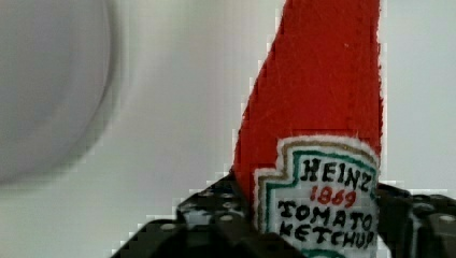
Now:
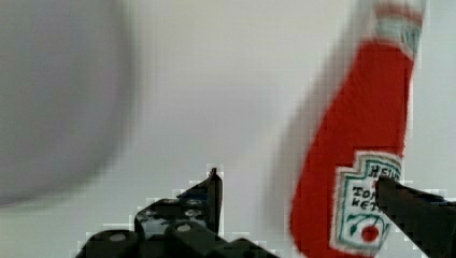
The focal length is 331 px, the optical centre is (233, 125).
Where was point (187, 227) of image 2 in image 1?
on the gripper
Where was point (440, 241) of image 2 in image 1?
on the gripper
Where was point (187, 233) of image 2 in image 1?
on the gripper
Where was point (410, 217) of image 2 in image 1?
on the gripper
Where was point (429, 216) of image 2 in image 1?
on the gripper
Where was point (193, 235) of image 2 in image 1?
on the gripper
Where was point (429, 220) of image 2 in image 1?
on the gripper
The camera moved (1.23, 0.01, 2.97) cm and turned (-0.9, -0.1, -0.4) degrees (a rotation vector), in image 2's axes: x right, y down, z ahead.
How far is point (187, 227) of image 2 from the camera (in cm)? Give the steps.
In image 1: it moves with the camera, so can't triangulate
Depth by eye: about 10.2 cm
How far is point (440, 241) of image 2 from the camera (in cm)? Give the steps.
In image 1: it moves with the camera, so can't triangulate
Depth by eye: about 12.0 cm
